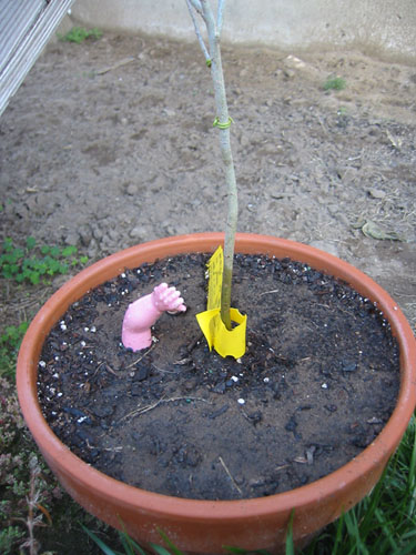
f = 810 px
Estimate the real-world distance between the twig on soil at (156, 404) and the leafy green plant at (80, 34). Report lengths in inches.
56.0 in
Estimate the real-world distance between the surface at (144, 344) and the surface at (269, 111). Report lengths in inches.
34.1 in
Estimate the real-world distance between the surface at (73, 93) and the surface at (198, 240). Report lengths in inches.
35.5 in
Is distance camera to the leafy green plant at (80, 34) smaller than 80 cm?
no
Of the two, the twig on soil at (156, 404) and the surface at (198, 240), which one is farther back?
the surface at (198, 240)
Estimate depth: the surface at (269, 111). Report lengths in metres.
1.574 m
